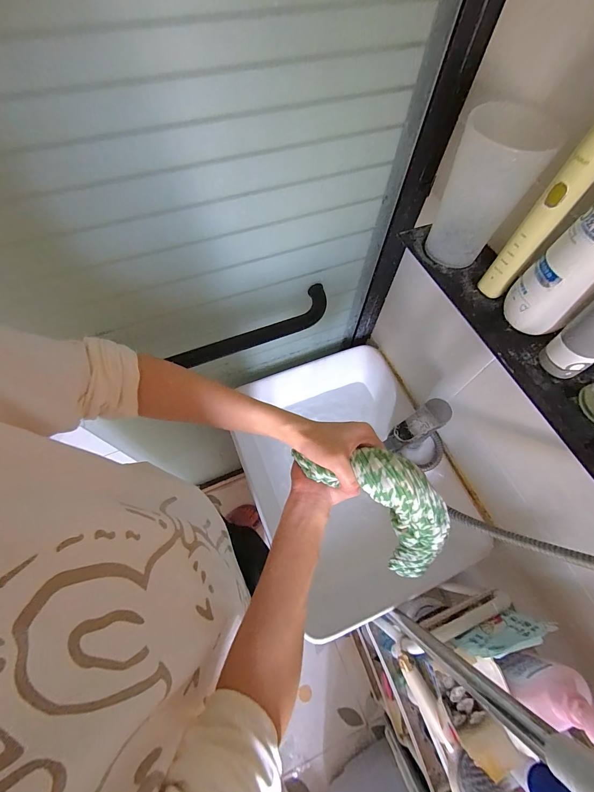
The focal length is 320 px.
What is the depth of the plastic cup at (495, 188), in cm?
31.4
